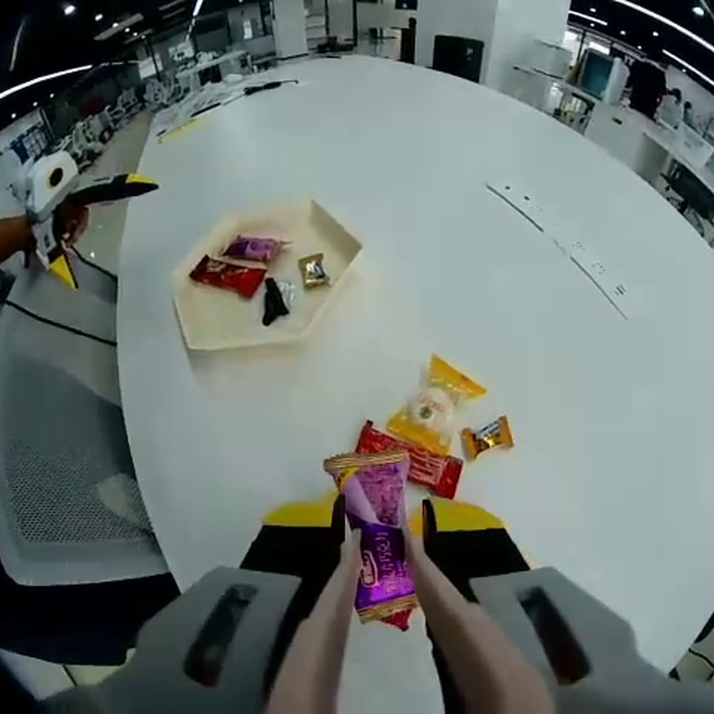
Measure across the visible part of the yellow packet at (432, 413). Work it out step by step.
True size ≈ 6.7 cm
Opposite edges: (414, 442), (460, 373)
Size in pixels = √((460 − 414)² + (442 − 373)²) = 83 px
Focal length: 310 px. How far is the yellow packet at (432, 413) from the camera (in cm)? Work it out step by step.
Depth = focal length × true size ÷ size in pixels = 310 × 6.7 ÷ 83 = 25.0 cm
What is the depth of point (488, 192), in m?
0.412
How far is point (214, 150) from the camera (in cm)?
50.6
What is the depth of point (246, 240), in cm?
32.2
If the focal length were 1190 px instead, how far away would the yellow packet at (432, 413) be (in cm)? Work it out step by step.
Depth = focal length × true size ÷ size in pixels = 1190 × 6.7 ÷ 83 = 96.1 cm
